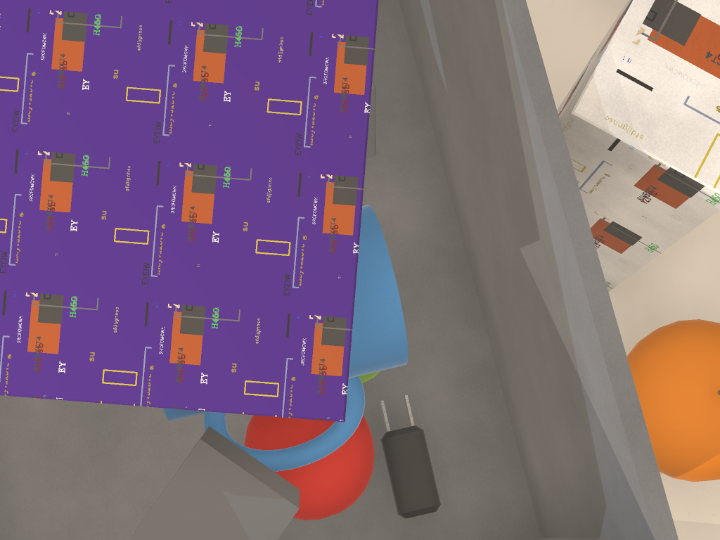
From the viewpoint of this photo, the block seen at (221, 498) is 55.0cm away.
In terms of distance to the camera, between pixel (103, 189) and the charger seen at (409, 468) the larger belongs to the charger seen at (409, 468).
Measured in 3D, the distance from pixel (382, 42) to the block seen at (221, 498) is 29.8cm.
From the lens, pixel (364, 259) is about 56.8cm away.
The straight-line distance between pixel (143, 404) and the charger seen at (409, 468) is 21.5cm.
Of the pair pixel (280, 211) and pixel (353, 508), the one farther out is pixel (353, 508).
